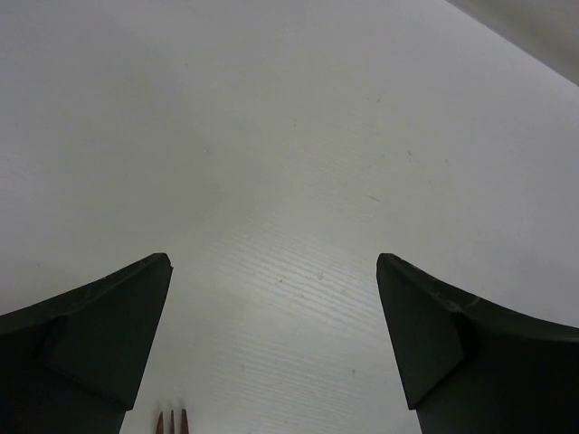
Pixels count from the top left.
the fork near <184, 411> fingertip range (m) = 0.153
